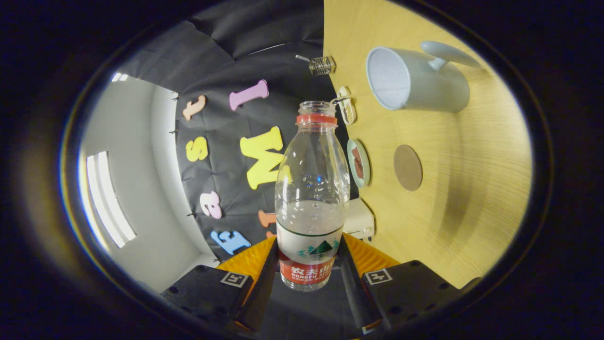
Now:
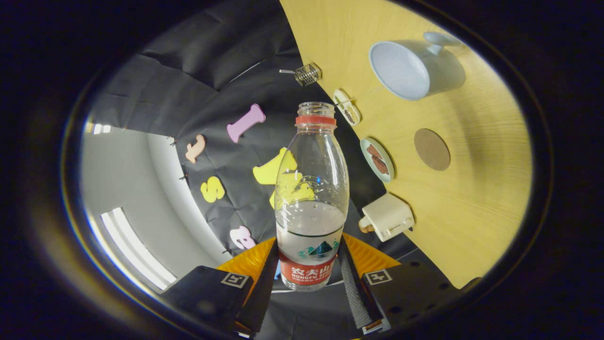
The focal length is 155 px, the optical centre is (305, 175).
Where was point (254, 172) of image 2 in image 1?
[240, 142]
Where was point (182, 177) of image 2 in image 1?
[172, 131]
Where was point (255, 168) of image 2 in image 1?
[243, 138]
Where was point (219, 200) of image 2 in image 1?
[200, 161]
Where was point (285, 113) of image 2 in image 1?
[289, 96]
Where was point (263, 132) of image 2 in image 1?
[262, 107]
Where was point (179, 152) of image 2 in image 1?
[178, 107]
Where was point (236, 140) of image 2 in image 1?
[234, 108]
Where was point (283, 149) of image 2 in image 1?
[275, 128]
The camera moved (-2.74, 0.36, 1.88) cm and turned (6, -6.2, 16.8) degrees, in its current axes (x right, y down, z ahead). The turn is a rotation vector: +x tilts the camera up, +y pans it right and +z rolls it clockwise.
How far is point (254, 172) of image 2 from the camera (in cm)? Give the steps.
Same point in image 1: (240, 142)
Lens distortion: too large to triangulate
Estimated depth ≈ 91.4 cm
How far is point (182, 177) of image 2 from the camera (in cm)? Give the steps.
Same point in image 1: (172, 131)
Lens distortion: too large to triangulate
Estimated depth ≈ 122.4 cm
